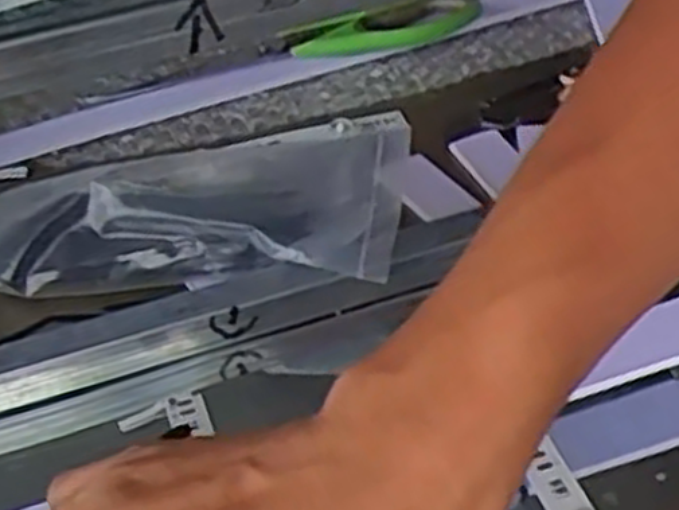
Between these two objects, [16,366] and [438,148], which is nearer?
[16,366]

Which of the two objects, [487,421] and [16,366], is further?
[16,366]

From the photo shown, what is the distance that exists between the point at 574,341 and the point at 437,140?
306 mm

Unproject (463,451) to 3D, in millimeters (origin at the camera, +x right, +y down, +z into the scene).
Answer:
(29, 46, 238)

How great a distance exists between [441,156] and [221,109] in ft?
0.420

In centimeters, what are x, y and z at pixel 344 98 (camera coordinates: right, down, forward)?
(0.3, -8.8, 58.4)

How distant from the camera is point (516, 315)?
0.812 feet

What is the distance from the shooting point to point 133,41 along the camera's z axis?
0.697 metres

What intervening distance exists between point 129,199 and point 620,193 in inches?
9.90

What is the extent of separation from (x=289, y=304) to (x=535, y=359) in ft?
0.655

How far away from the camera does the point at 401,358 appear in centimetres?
25.4

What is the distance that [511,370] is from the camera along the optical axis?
24.5 centimetres

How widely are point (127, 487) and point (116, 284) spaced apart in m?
0.219

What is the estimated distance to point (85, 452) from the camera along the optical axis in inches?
17.18

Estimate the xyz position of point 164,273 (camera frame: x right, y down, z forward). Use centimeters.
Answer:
(-7.8, 0.8, 45.6)

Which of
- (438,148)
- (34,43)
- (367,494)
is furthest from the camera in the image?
(34,43)

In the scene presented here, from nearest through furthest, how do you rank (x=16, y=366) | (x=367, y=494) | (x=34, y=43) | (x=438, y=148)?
(x=367, y=494), (x=16, y=366), (x=438, y=148), (x=34, y=43)

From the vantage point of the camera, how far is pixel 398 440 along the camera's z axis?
239 mm

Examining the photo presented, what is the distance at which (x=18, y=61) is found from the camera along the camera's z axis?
67.4 centimetres

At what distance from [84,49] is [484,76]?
0.275 meters

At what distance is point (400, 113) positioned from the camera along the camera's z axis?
570mm

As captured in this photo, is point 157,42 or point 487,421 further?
point 157,42

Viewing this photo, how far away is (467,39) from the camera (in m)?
0.620
